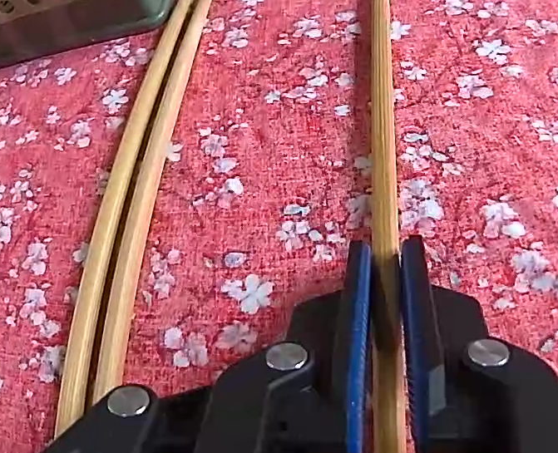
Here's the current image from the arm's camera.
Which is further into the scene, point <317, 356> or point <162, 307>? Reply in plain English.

Point <162, 307> lies farther out.

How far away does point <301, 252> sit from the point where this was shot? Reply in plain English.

0.142 m from the camera.

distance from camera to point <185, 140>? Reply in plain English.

The camera is 0.174 m from point <185, 140>.

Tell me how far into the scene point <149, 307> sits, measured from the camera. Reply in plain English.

Approximately 0.145 m.

